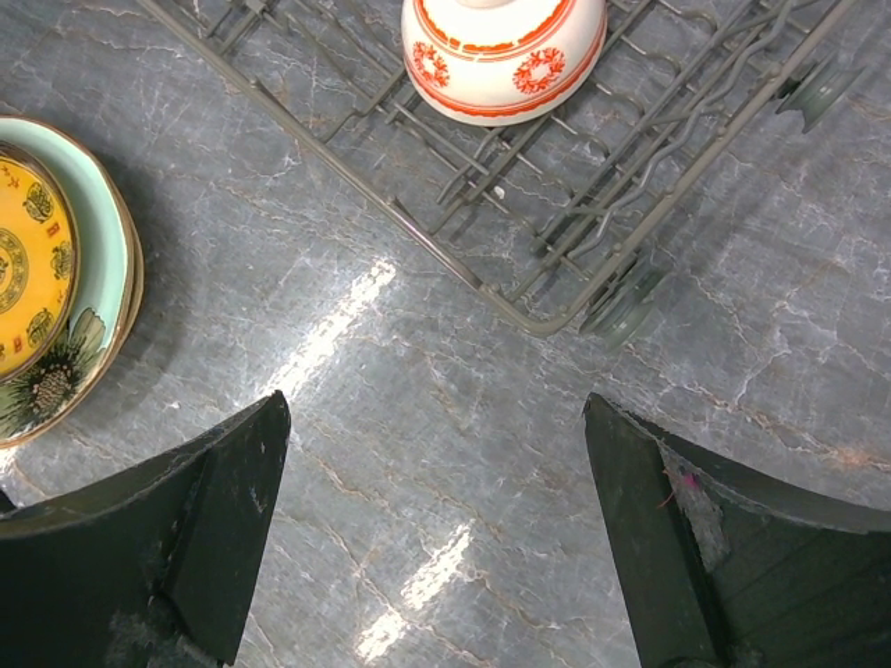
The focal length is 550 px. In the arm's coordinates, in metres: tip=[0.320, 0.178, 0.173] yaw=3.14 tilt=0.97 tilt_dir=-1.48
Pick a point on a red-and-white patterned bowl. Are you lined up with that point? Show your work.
Red-and-white patterned bowl: at (490, 61)
Where the gripper would land if lowered straight down: (479, 400)
Offset right in the picture ≈ 0.013 m
Offset up in the picture ≈ 0.166 m
Picture right, in the arm's axes = (cos(yaw), sin(yaw)) = (cos(3.14), sin(3.14)) = (-1.000, 0.002)
Picture up, in the arm's axes = (-sin(yaw), cos(yaw)) = (-0.002, -1.000)
Move = offset right × picture right + offset up × picture up = 0.013 × (-1.000, 0.002) + 0.166 × (-0.002, -1.000) = (-0.013, -0.166) m
Goal = tip + move = (0.320, 0.178) + (-0.013, -0.166) = (0.307, 0.012) m
Length of the move = √((-0.013)² + (-0.166)²) = 0.167 m
Lined up (within 0.02 m)? 0.167 ≥ 0.02, so no
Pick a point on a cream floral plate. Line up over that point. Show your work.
Cream floral plate: at (38, 397)
Where the gripper would land if lowered straight down: (479, 400)
Offset right in the picture ≈ -0.260 m
Offset up in the picture ≈ 0.005 m
Picture right, in the arm's axes = (cos(yaw), sin(yaw)) = (cos(3.14), sin(3.14)) = (-1.000, 0.002)
Picture up, in the arm's axes = (-sin(yaw), cos(yaw)) = (-0.002, -1.000)
Move = offset right × picture right + offset up × picture up = -0.260 × (-1.000, 0.002) + 0.005 × (-0.002, -1.000) = (0.260, -0.006) m
Goal = tip + move = (0.320, 0.178) + (0.260, -0.006) = (0.580, 0.172) m
Length of the move = √(0.260² + (-0.006)²) = 0.260 m
Lined up before the move (within 0.02 m)? 0.260 ≥ 0.02, so no
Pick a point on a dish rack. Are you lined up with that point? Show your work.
Dish rack: at (539, 212)
Where the gripper would land if lowered straight down: (479, 400)
Offset right in the picture ≈ 0.037 m
Offset up in the picture ≈ 0.106 m
Picture right, in the arm's axes = (cos(yaw), sin(yaw)) = (cos(3.14), sin(3.14)) = (-1.000, 0.002)
Picture up, in the arm's axes = (-sin(yaw), cos(yaw)) = (-0.002, -1.000)
Move = offset right × picture right + offset up × picture up = 0.037 × (-1.000, 0.002) + 0.106 × (-0.002, -1.000) = (-0.037, -0.106) m
Goal = tip + move = (0.320, 0.178) + (-0.037, -0.106) = (0.283, 0.072) m
Length of the move = √((-0.037)² + (-0.106)²) = 0.112 m
Lined up (within 0.02 m)? 0.112 ≥ 0.02, so no
